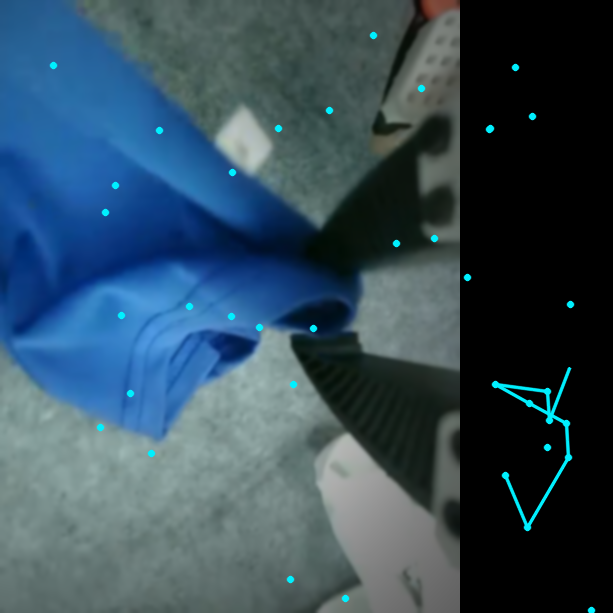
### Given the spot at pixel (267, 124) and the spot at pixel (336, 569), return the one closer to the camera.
the spot at pixel (267, 124)

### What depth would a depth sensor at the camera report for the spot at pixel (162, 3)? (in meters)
0.193m

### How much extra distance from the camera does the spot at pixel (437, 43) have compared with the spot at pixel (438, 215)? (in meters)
0.138m

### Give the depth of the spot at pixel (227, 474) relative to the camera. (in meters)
0.221m

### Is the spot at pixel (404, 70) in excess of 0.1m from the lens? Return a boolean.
true

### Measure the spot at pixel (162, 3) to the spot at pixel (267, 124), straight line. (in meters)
0.070m

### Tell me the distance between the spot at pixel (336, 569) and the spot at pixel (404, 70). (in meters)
0.268m

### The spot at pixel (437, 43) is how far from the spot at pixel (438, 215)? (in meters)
0.191m

